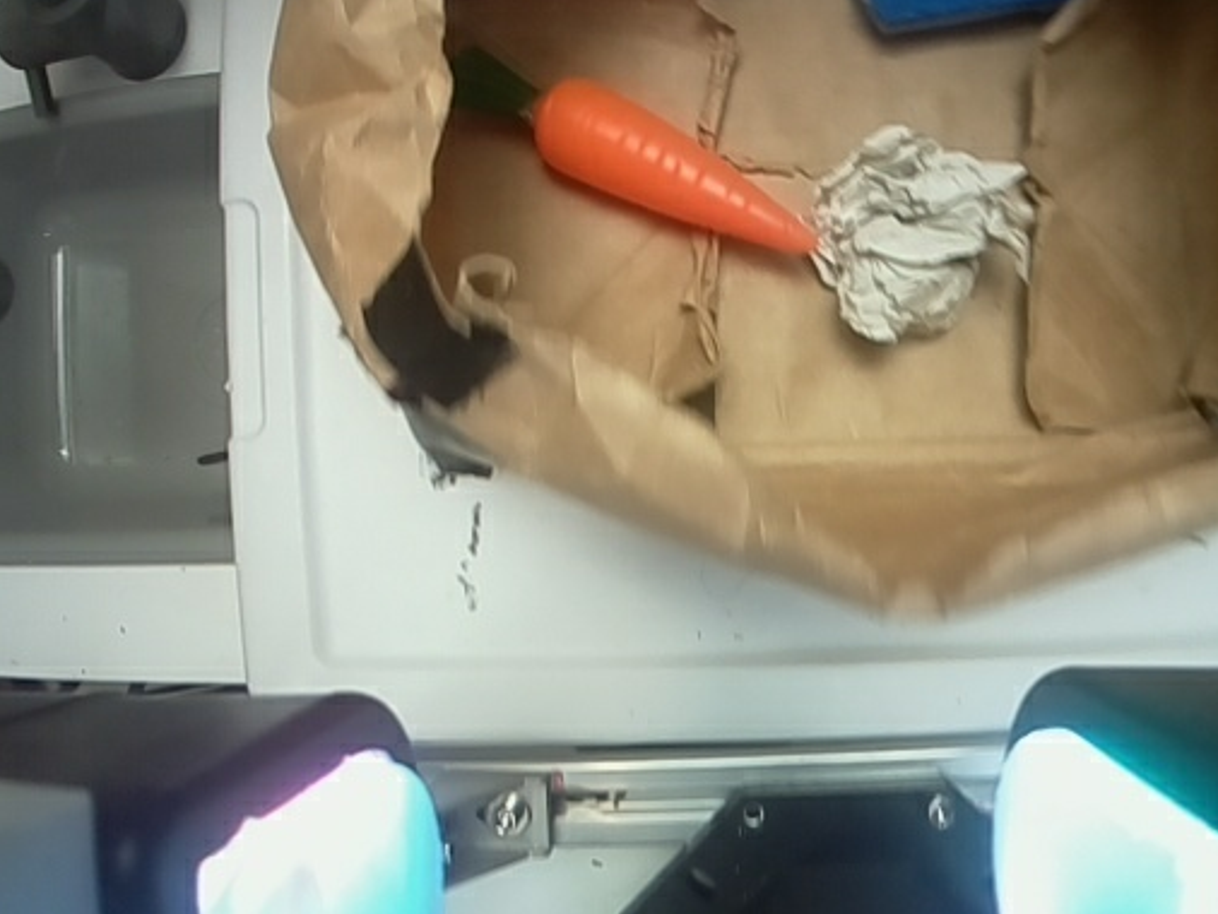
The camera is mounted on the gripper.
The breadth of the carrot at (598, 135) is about 2.4 cm.
